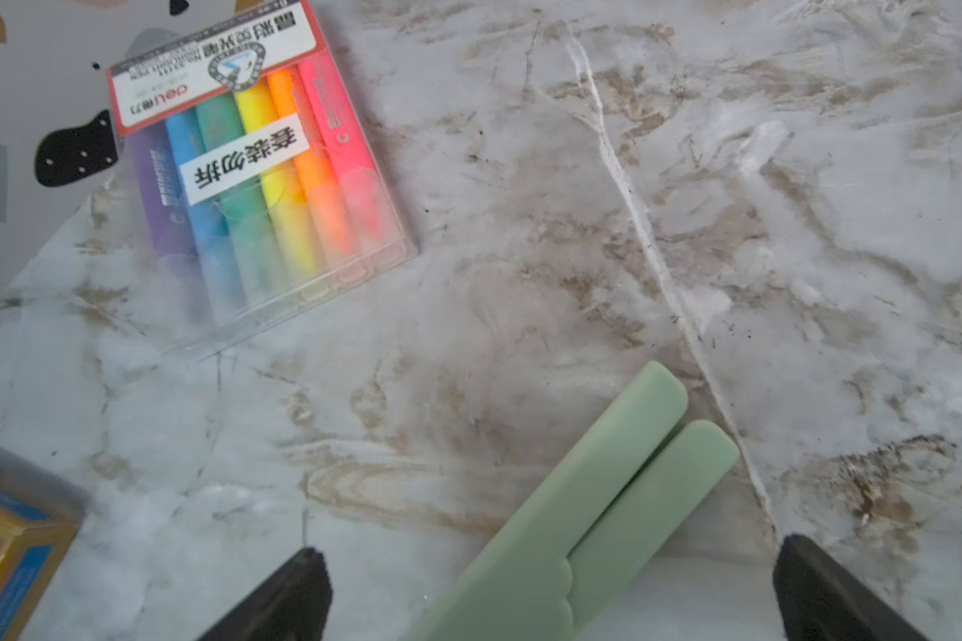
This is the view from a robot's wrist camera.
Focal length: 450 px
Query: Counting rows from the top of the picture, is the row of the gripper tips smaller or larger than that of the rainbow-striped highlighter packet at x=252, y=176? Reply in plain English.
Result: The row number is larger for the gripper tips.
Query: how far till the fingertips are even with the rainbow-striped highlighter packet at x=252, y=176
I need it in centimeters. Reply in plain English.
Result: The approach depth from the fingertips to the rainbow-striped highlighter packet at x=252, y=176 is about 12.1 centimeters.
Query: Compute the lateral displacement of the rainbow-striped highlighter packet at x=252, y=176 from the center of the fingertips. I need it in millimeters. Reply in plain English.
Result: The lateral shift required before the jaws line up with the rainbow-striped highlighter packet at x=252, y=176 is 117 millimeters to the left.
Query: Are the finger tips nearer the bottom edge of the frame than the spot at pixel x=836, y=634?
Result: No.
